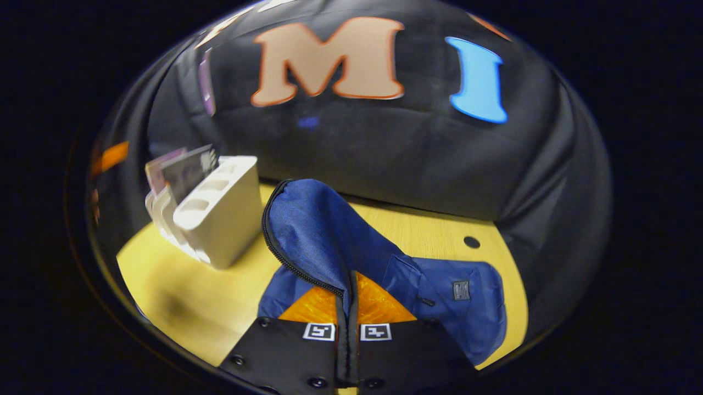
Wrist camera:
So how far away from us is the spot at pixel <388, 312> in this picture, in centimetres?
The spot at pixel <388, 312> sits about 8.1 centimetres away.
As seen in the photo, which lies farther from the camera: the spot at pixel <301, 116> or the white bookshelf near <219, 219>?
The more distant is the spot at pixel <301, 116>.
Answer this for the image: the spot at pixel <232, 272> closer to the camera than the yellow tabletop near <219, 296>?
no
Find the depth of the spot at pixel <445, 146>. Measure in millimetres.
About 363 millimetres from the camera.
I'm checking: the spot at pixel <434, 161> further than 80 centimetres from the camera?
no
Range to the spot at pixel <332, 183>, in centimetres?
Close to 49.8 centimetres.
